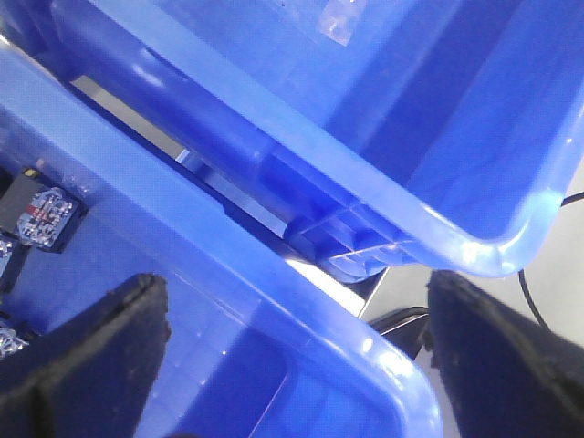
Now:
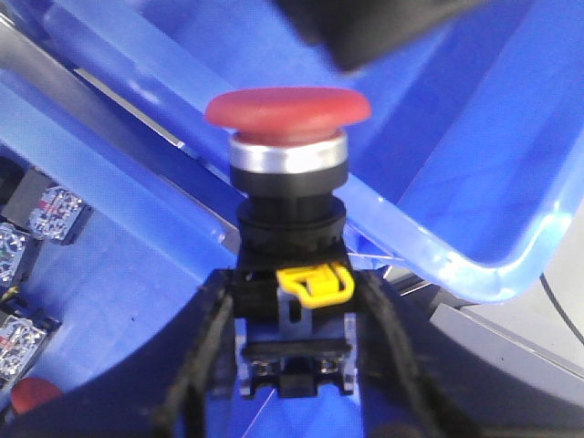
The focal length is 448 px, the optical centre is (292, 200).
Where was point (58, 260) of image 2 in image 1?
[44, 271]
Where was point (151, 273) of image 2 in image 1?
hidden
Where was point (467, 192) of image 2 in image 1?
[458, 190]
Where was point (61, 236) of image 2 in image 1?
[50, 242]
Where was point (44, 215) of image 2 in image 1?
[33, 220]
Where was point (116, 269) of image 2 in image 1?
[104, 280]
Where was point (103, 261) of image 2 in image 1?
[91, 271]
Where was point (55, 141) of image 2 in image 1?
[62, 113]
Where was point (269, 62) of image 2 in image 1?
[259, 79]
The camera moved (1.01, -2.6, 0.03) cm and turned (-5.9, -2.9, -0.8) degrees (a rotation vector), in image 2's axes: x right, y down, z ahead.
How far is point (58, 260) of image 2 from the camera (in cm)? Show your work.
In image 1: (44, 271)
Lens distortion: small
With the camera's turn undone = (44, 271) rotated by (5.9, 2.9, 0.8) degrees = (75, 220)
Shift in y = 220 − 260 = -40 px
Pixels from centre = 220 − 200 = 20 px
Depth = (focal length × move down − pixels from centre × move ahead) ÷ shift = (448 × (-2.6) − 20 × 0.03) ÷ (-40) = (-1164.8 − 0.6) ÷ (-40) = -1165.4 ÷ (-40) = 29.1 cm
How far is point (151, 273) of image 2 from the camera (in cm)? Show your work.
In image 1: hidden, so can't triangulate
Depth by eye ≈ 29.3 cm
